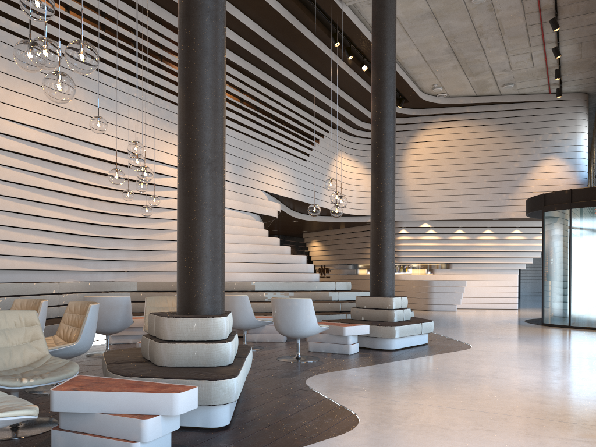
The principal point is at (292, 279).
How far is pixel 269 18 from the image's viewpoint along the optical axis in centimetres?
947

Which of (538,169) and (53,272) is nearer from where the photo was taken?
(53,272)

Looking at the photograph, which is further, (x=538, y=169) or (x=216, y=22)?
(x=538, y=169)

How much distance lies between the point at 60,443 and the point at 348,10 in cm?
942

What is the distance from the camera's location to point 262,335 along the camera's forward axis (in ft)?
25.9

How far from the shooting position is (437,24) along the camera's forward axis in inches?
410

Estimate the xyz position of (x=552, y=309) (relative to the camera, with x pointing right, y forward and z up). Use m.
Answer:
(5.37, 10.57, -0.64)

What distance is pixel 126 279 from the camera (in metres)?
8.76

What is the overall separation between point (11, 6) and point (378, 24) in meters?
5.00

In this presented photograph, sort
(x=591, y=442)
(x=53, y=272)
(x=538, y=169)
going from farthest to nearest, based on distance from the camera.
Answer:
(x=538, y=169), (x=53, y=272), (x=591, y=442)

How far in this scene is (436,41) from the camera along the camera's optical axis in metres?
11.2

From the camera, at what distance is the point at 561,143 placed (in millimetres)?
14287

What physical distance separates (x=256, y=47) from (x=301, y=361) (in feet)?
23.1

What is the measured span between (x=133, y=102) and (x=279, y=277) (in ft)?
12.8

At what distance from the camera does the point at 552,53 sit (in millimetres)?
11731

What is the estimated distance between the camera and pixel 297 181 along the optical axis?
12.6 m

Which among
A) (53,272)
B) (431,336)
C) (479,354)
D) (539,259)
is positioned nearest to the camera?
(479,354)

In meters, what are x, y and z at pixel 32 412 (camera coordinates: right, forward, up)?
(-1.19, 2.36, -0.61)

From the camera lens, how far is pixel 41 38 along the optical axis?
272cm

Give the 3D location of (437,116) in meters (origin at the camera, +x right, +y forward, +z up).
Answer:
(4.27, 15.07, 4.78)

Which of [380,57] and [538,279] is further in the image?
[538,279]

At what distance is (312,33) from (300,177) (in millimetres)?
3382

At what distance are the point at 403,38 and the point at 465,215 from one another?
5.80 m
